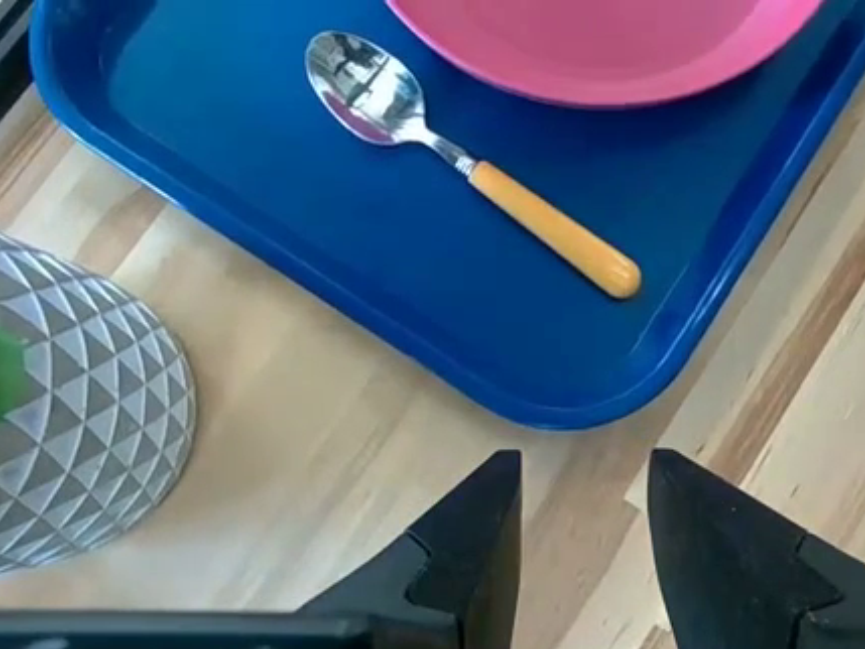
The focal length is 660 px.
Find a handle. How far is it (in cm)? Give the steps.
Position in the image: (601, 263)
Endpoints: (474, 168), (635, 289)
Apparent span = sqrt((635 - 474)^2 + (289 - 168)^2) = 201 px
Real span ≈ 9.8 cm
Distance = focal length * real span / apparent span = 660 * 9.8 / 201 = 32.2 cm
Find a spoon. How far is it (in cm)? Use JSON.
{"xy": [363, 81], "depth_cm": 31.5}
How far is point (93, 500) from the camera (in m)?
0.243
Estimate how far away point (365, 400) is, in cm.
31.5
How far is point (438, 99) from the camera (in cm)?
33.1
